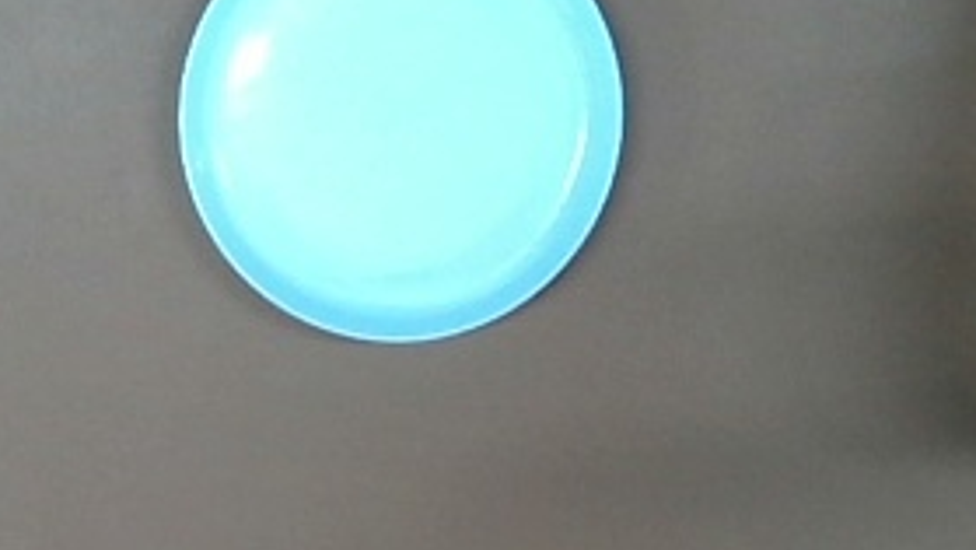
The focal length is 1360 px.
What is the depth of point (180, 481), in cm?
62.9
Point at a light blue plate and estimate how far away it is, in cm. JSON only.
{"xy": [400, 82], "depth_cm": 57.7}
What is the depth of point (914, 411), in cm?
60.2
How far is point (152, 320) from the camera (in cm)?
61.3
